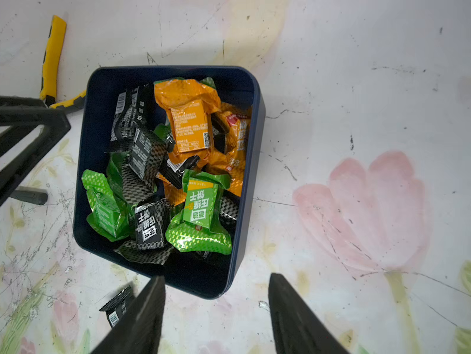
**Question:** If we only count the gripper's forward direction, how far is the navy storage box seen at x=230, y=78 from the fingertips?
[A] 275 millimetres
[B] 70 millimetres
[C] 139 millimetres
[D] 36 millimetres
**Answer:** C

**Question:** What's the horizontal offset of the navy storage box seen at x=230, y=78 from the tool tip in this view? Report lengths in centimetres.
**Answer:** Right by 1.3 centimetres

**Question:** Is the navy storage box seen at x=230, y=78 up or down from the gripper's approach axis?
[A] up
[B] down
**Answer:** A

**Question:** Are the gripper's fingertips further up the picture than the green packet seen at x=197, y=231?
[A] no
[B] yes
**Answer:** A

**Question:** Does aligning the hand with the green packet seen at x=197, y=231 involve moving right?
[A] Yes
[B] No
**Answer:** B

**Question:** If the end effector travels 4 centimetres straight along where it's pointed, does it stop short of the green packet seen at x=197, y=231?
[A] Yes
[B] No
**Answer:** A

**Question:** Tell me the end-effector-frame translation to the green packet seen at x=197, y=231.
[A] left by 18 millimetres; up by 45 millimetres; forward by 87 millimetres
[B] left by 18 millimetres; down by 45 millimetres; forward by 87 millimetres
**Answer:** B

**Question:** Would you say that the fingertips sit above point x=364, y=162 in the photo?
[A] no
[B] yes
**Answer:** A

